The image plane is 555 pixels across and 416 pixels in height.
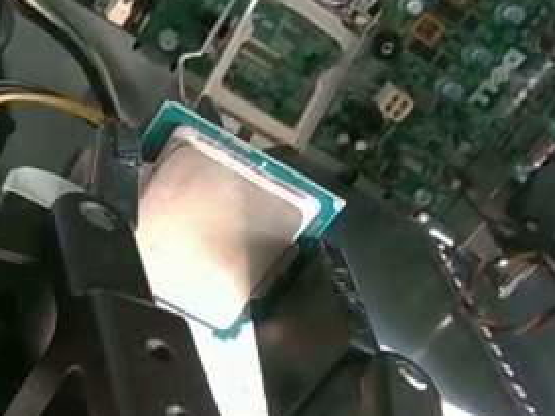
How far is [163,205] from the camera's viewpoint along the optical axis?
14.6cm

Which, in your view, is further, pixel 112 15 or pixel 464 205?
pixel 464 205

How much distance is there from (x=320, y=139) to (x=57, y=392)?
27.1cm

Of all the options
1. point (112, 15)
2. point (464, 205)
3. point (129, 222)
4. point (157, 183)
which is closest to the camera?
point (129, 222)

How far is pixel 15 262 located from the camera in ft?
0.342

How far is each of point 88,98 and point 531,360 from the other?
20.3 cm

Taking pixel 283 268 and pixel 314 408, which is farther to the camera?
pixel 283 268

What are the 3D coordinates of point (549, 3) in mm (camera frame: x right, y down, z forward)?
(104, -79, 339)

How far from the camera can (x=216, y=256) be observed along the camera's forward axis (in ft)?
0.506

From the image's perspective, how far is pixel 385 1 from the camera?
32.9cm

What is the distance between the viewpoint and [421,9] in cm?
32.8

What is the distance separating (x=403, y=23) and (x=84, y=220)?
248 millimetres

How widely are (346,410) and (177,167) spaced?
0.051 m

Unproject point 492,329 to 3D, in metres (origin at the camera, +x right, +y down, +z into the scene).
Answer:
(0.080, 0.047, 0.316)

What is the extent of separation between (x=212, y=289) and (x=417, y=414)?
56 mm

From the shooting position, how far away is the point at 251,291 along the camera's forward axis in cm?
15.9

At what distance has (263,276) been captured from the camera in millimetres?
157

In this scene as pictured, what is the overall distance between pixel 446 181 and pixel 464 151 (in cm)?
2.2

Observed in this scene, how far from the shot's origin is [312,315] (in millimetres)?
143

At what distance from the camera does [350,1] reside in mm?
326

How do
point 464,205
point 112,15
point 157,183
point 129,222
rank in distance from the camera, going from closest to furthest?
1. point 129,222
2. point 157,183
3. point 112,15
4. point 464,205

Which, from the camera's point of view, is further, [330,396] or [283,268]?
[283,268]

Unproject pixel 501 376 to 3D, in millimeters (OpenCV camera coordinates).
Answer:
(76, 59, 289)
